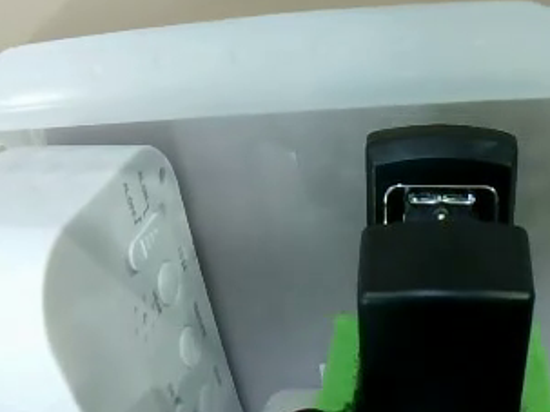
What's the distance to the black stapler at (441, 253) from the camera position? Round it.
11 centimeters.
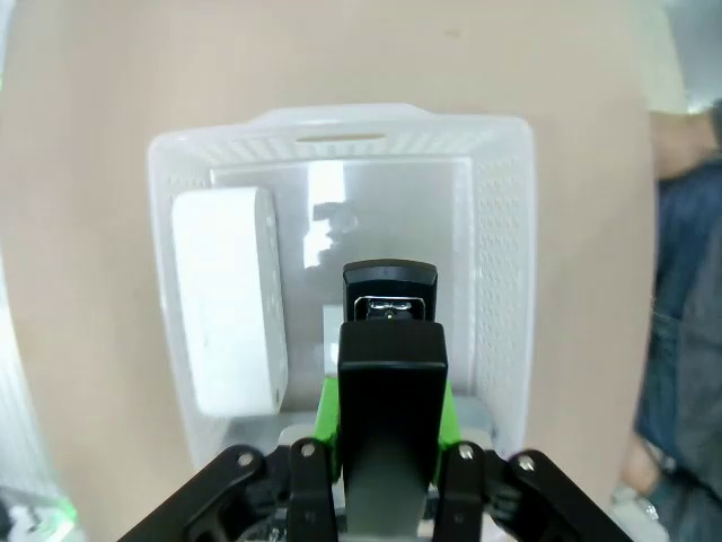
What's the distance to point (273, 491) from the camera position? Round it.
11 centimeters.
